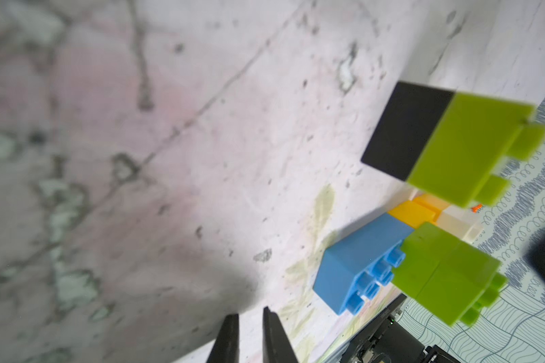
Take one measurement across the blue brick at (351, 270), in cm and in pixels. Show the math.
Real span ≈ 6.9 cm
Edges: (322, 299), (403, 222)
Span in pixels = √((403 - 322)² + (299 - 222)²) = 112 px
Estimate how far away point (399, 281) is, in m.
0.140
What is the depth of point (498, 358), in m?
0.508
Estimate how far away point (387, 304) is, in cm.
38.4
